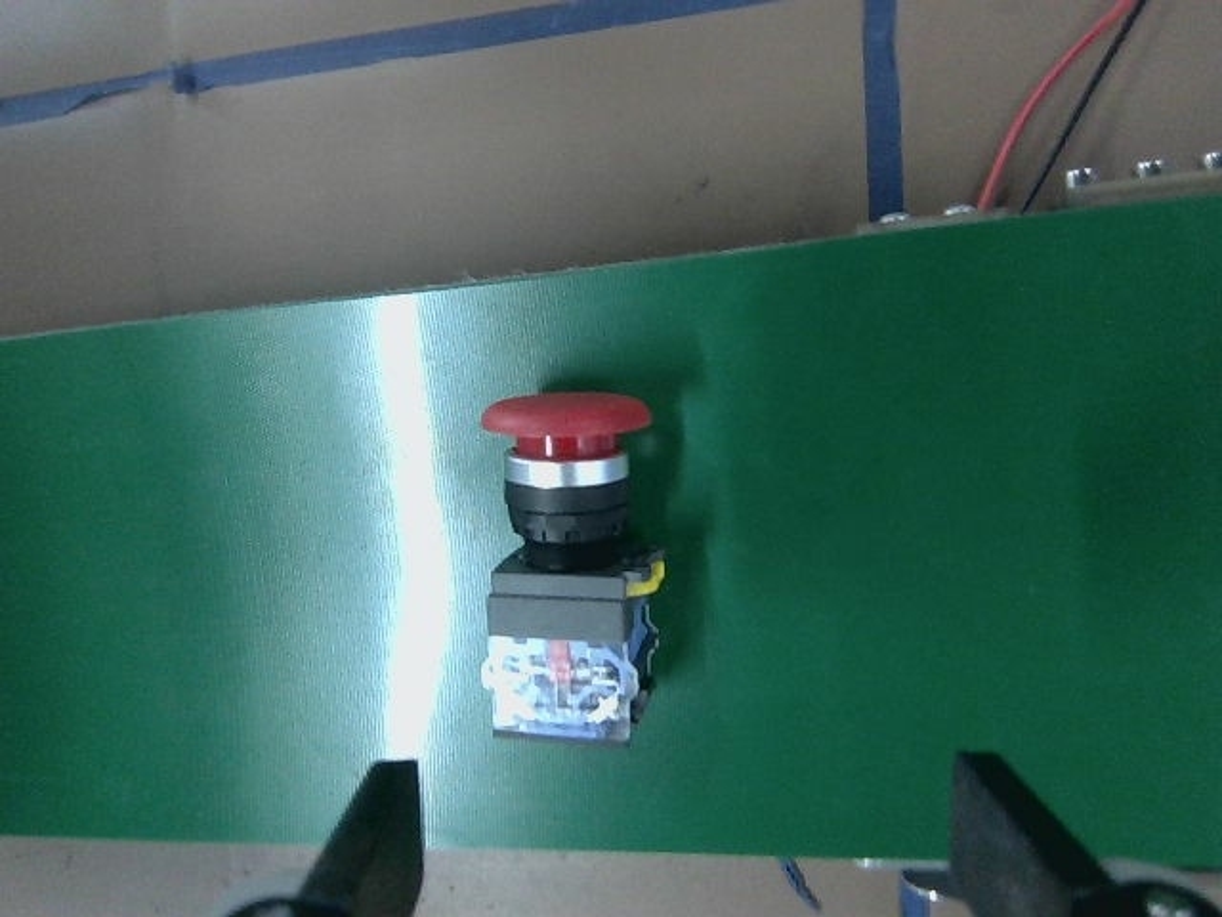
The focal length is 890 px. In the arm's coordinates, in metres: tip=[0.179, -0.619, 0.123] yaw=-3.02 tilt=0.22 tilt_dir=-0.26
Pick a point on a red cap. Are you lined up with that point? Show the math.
Red cap: at (558, 425)
Spot straight below the gripper: (716, 679)
Error right in the image ≈ -0.030 m
Error up in the image ≈ 0.064 m
Image right, in the arm's axes = (cos(yaw), sin(yaw)) = (cos(-3.02), sin(-3.02)) = (-0.993, -0.121)
Image up, in the arm's axes = (-sin(yaw), cos(yaw)) = (0.121, -0.993)
Move = error right × image right + error up × image up = -0.030 × (-0.993, -0.121) + 0.064 × (0.121, -0.993) = (0.038, -0.060) m
Goal = tip + move = (0.179, -0.619) + (0.038, -0.060) = (0.217, -0.679) m
Length of the move = √(0.038² + (-0.060)²) = 0.071 m
Lined up (within 0.02 m)? 0.071 ≥ 0.02, so no
